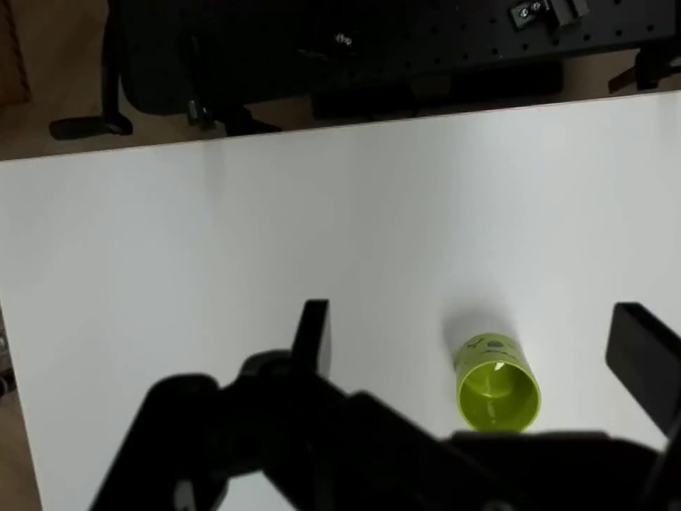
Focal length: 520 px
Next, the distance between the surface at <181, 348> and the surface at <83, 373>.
Roughly 149 mm.

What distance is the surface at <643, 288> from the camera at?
570 mm.

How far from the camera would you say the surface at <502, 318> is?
Close to 606 mm.

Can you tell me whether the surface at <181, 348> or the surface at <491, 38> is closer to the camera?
The surface at <491, 38> is closest.

